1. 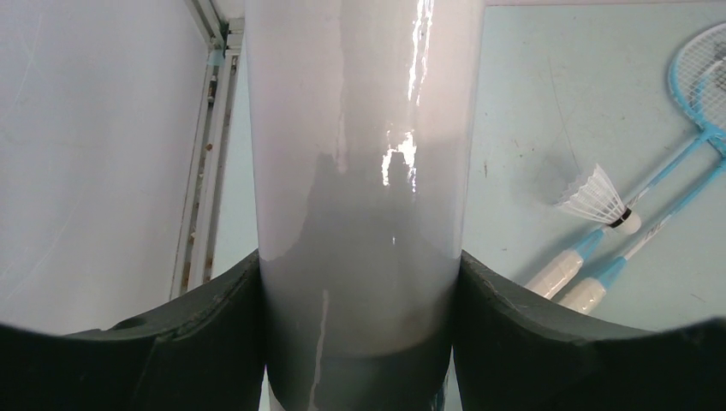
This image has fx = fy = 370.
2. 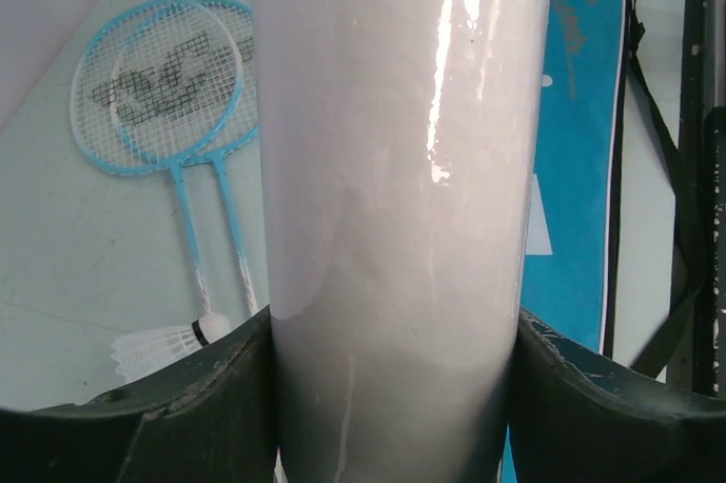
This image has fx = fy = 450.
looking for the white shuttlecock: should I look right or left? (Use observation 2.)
Left
